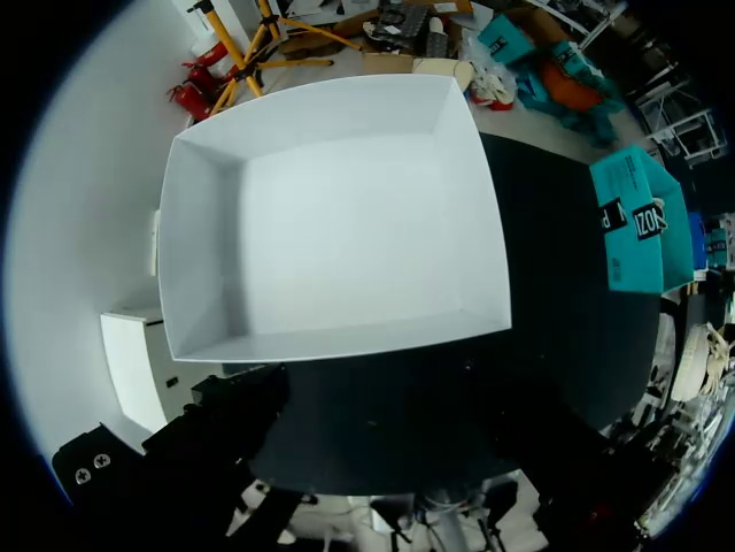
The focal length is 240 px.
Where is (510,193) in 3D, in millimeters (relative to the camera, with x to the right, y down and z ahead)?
(231, -149, 345)

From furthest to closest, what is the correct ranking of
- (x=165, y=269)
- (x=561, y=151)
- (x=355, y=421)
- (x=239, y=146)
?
(x=561, y=151) → (x=355, y=421) → (x=239, y=146) → (x=165, y=269)

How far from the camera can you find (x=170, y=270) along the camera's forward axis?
222mm

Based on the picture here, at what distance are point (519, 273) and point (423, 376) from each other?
0.745ft

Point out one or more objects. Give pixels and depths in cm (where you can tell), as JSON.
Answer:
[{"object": "shoebox", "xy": [637, 220]}, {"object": "white box", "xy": [334, 220], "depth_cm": 34.1}]

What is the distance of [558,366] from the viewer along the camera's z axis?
13.69 inches

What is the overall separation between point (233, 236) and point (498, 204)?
17.07 inches

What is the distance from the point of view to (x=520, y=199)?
13.59 inches

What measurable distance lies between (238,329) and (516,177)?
1.754 feet

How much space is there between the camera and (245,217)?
0.340 meters

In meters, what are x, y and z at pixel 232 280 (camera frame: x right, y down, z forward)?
(-0.225, -0.003, 0.342)

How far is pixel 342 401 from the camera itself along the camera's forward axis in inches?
13.64

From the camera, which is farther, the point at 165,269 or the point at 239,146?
the point at 239,146

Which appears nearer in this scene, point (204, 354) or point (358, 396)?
point (204, 354)

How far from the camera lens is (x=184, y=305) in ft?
0.797

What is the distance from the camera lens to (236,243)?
0.341 m

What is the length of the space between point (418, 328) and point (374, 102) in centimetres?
29.3

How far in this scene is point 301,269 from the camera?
34.2 centimetres
